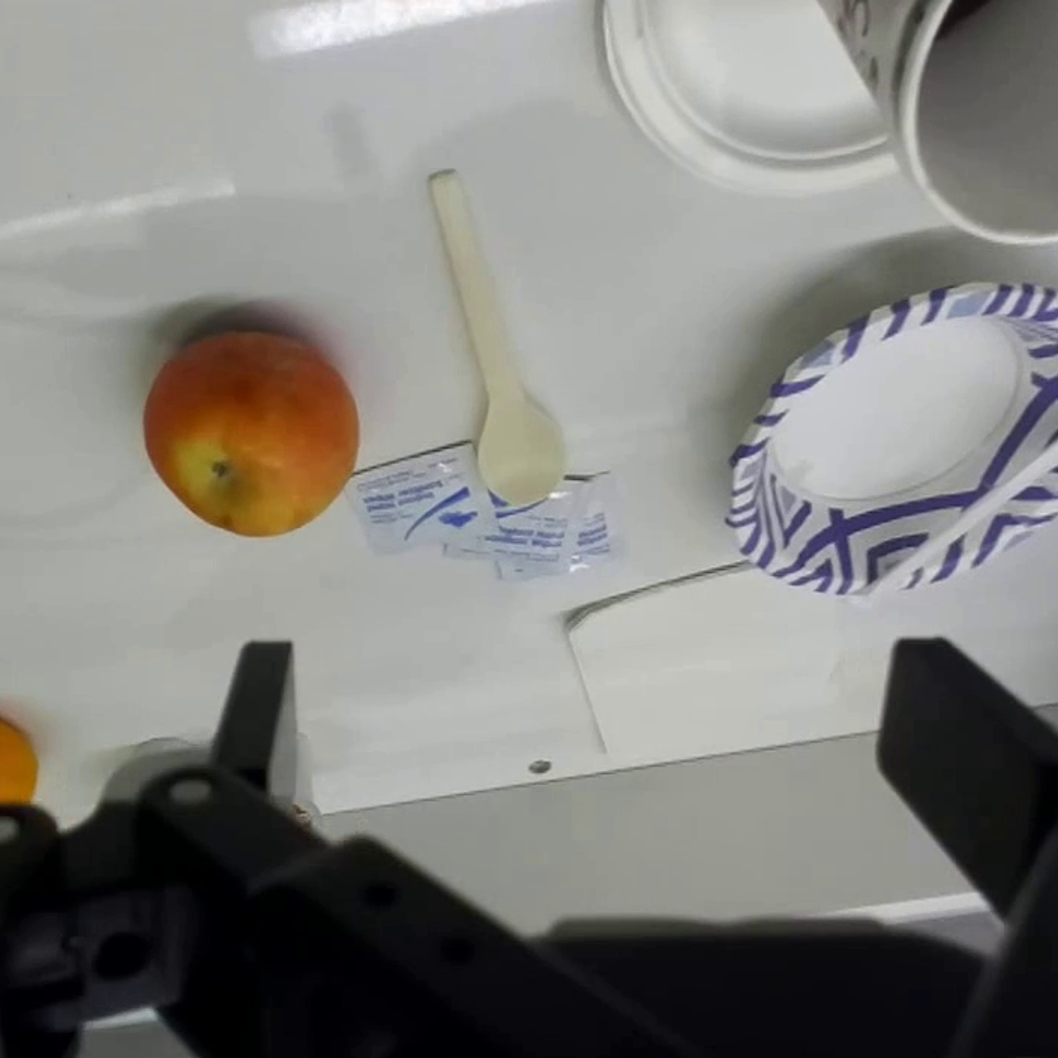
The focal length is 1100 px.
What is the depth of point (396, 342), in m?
0.414
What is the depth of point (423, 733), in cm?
58.6
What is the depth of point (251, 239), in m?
0.382
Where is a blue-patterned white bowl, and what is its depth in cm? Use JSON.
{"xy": [823, 542], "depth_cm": 47.4}
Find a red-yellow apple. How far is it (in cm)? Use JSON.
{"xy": [249, 422], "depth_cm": 37.1}
